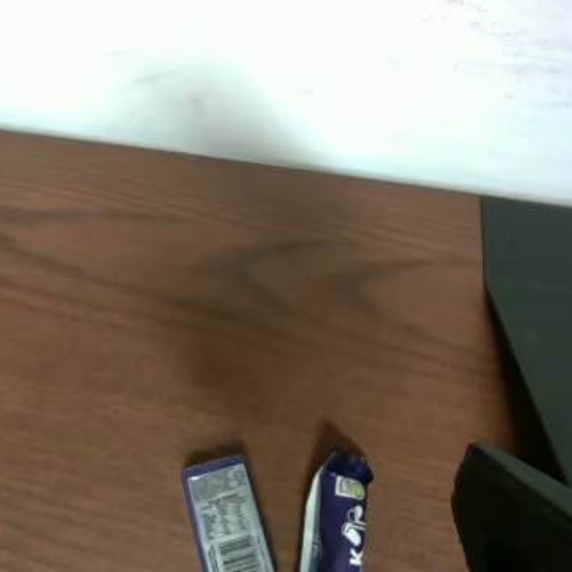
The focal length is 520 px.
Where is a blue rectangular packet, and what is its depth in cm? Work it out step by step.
Location: (337, 497)
Edge pixels: (305, 509), (364, 516)
Size in the image = sqrt((364 - 305)**2 + (516 - 509)**2) = 59 px
Real size ~ 3.4 cm
Depth = focal length * real size / size in the image = 520 * 3.4 / 59 = 30.0 cm
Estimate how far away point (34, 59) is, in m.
0.422
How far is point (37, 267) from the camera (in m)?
0.389
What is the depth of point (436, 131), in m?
0.414
